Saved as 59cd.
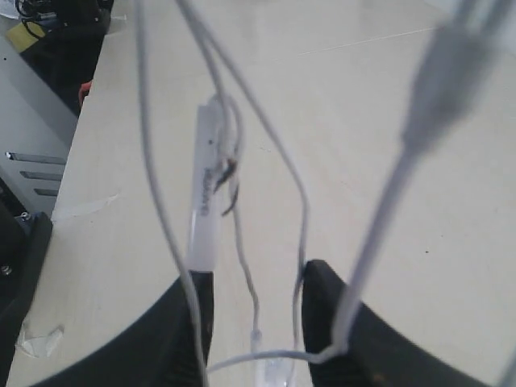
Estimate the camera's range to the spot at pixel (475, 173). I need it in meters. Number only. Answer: 0.455
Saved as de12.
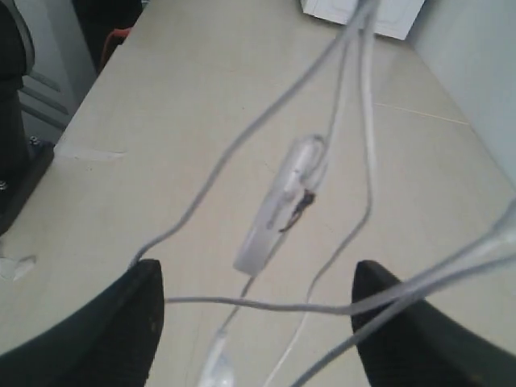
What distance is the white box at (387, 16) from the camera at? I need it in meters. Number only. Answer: 1.047
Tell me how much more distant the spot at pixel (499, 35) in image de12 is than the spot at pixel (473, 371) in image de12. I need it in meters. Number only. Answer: 0.729
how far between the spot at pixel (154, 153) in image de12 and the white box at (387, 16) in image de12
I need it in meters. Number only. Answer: 0.804
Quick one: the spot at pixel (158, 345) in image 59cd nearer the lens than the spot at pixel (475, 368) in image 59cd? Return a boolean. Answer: True
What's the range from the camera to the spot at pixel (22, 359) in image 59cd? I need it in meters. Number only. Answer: 0.345
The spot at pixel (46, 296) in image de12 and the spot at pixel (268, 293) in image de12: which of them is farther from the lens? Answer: spot at pixel (268, 293) in image de12
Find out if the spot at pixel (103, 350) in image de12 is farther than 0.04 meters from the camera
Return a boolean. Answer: True
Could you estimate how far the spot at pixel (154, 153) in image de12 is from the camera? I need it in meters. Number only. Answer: 0.529
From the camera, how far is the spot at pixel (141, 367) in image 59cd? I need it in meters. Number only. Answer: 0.065
